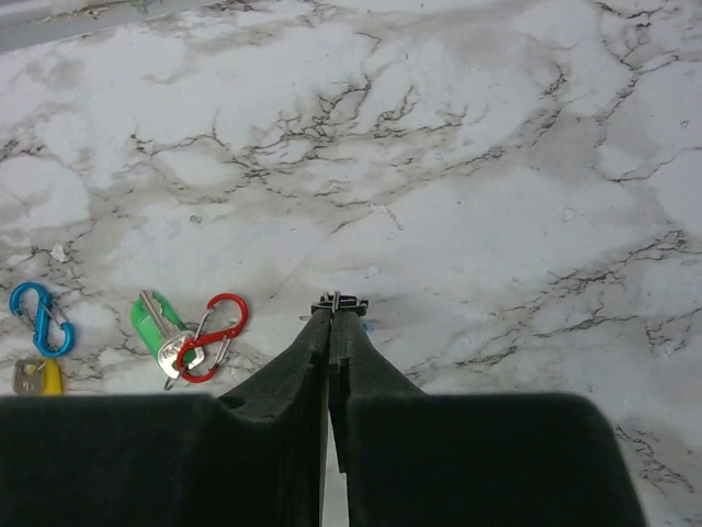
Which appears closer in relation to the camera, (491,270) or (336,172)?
(491,270)

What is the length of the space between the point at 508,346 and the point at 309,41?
0.204 metres

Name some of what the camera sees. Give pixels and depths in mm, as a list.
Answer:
- blue clip (41, 318): 247 mm
- red clip (214, 337): 228 mm
- yellow key (38, 379): 242 mm
- green key (155, 321): 238 mm

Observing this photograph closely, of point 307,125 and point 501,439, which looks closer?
point 501,439

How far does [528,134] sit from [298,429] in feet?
0.721

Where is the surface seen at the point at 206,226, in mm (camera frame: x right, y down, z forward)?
(-83, -22, 246)

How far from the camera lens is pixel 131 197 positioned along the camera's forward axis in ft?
0.841

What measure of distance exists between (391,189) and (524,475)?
21.0 cm

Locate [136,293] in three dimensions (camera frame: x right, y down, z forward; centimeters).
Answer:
(-12.4, 1.6, 24.6)

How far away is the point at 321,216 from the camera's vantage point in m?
0.236

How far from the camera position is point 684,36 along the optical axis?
0.221 metres

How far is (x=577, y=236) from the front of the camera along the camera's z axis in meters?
0.214

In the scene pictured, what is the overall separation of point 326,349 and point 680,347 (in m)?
0.185

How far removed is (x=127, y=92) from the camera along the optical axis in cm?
26.8

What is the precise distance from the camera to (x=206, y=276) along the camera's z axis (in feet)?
0.791

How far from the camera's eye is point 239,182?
24.7 centimetres

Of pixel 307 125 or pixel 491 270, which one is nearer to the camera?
pixel 491 270

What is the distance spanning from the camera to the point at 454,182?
0.747 feet
